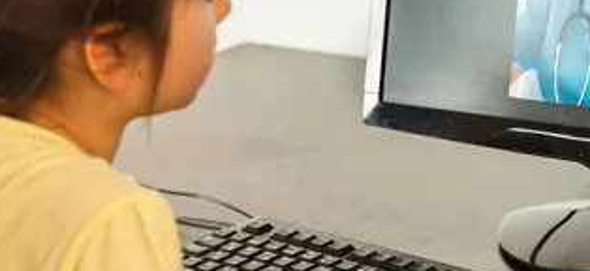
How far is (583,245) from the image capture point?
1.20m

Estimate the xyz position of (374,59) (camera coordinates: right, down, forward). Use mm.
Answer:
(72, -68, 1311)

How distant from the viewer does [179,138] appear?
155 cm

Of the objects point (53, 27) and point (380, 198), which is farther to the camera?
point (380, 198)

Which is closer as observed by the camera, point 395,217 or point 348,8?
point 395,217

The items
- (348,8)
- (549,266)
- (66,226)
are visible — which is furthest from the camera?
(348,8)

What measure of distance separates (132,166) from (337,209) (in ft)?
0.84

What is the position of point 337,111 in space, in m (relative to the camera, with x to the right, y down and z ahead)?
(0.05, -0.03, 1.64)

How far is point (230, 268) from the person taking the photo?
1.15 m

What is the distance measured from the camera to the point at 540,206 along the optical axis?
51.7 inches

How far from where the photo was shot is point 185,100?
105 centimetres

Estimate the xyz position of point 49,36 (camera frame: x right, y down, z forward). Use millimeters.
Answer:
(-155, -63, 943)

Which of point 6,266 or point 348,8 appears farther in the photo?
point 348,8

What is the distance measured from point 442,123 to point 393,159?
8.4 inches

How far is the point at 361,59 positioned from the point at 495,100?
62 cm

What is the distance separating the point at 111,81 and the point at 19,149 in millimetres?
77

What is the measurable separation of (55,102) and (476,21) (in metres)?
0.42

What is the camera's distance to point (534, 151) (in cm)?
121

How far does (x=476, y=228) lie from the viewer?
1272 millimetres

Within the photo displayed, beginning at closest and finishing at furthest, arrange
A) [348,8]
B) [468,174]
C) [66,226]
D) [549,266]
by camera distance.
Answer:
[66,226] < [549,266] < [468,174] < [348,8]

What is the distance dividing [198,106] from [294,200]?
36cm

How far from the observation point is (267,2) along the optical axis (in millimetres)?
1922

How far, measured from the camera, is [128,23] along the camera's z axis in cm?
96
